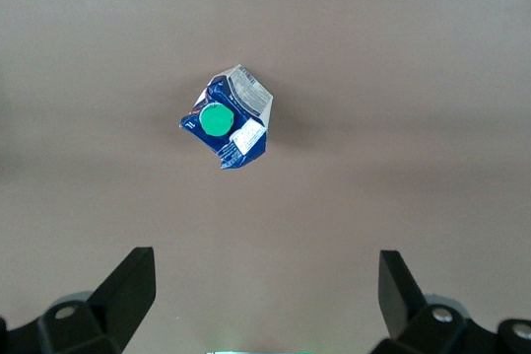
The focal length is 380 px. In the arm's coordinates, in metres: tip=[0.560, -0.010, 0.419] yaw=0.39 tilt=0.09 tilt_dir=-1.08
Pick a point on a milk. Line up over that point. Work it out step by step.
Milk: pixel (227, 122)
Spot straight below the gripper: (283, 102)
Offset right in the picture: about -0.053 m
Offset up in the picture: about 0.012 m, after correcting for the viewing angle (in raw pixels, the point is below the landing spot)
Picture right, in the arm's axes = (cos(yaw), sin(yaw)) = (cos(0.39), sin(0.39)) = (0.925, 0.380)
Picture up, in the arm's axes = (-sin(yaw), cos(yaw)) = (-0.380, 0.925)
Move = offset right * picture right + offset up * picture up = -0.053 * (0.925, 0.380) + 0.012 * (-0.380, 0.925) = (-0.054, -0.009) m
Target = tip + move = (0.560, -0.010) + (-0.054, -0.009) = (0.506, -0.019) m
Length of the move = sqrt((-0.054)^2 + (-0.009)^2) = 0.055 m
Lined up already (within 0.02 m)? 0.055 >= 0.02, so no
